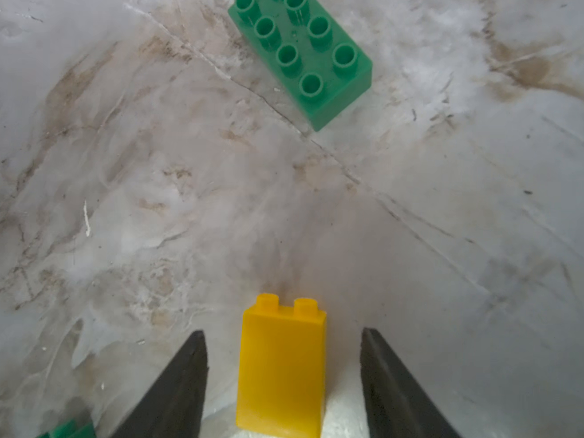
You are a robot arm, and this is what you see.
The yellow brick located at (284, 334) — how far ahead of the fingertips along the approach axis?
Close to 1.3 cm.
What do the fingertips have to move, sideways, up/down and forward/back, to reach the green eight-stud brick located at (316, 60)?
Approximately 1.1 cm to the right, 7.3 cm up and 6.5 cm forward.
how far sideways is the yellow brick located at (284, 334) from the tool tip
For the yellow brick located at (284, 334): 0.1 cm to the left.
